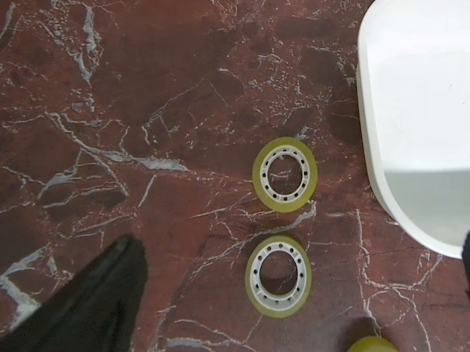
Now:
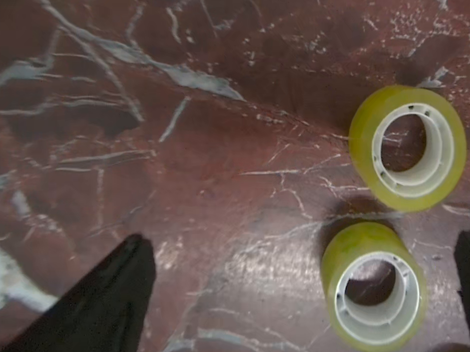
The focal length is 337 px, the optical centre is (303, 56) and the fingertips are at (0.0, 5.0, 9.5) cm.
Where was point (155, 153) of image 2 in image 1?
[136, 214]
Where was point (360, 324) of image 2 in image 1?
[274, 301]
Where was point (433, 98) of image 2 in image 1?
[293, 142]
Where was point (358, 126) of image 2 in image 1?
[254, 170]
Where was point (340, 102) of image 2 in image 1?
[246, 159]
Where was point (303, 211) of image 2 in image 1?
[231, 235]
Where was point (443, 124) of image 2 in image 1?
[303, 156]
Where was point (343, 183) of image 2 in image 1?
[255, 211]
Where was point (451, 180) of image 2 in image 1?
[310, 189]
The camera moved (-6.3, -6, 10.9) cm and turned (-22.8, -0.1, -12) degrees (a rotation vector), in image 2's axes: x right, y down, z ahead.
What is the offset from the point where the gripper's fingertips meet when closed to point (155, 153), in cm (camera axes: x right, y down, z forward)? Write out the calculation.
Match in image 1: (136, 214)
Lens distortion: small
Without the rotation = (136, 214) rotated by (22.8, 0.1, 12) degrees = (136, 36)
Shift in y = 36 - 153 = -117 px
Pixels from centre = 36 - 56 = -20 px
Depth = (focal length * move down - pixels from centre * move ahead) / shift = (337 * (-6) - (-20) * 10.9) / (-117) = (-2022 - (-218)) / (-117) = -1804 / (-117) = 15.4 cm
Right of the camera: about -6.8 cm
Down from the camera: about 4.1 cm
Offset = (right, down, depth) - fingertips = (-6.8, 4.1, 15.4) - (0.0, 5.0, 9.5) = (-6.8, -0.9, 5.9) cm
Is that point where the fingertips would close? no
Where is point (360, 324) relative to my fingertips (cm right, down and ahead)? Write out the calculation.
Match in image 1: (274, 301)
Lens distortion: small
Without the rotation = (274, 301) rotated by (22.8, 0.1, 12) degrees = (250, 127)
Shift in y = 127 - 324 = -197 px
Pixels from centre = 127 - 56 = 71 px
Depth = (focal length * move down - pixels from centre * move ahead) / shift = (337 * (-6) - 71 * 10.9) / (-197) = (-2022 - 773.9) / (-197) = -2795.9 / (-197) = 14.2 cm
Right of the camera: about 2.4 cm
Down from the camera: about 10.6 cm
Offset = (right, down, depth) - fingertips = (2.4, 10.6, 14.2) - (0.0, 5.0, 9.5) = (2.4, 5.6, 4.7) cm
Is that point where the fingertips would close? no
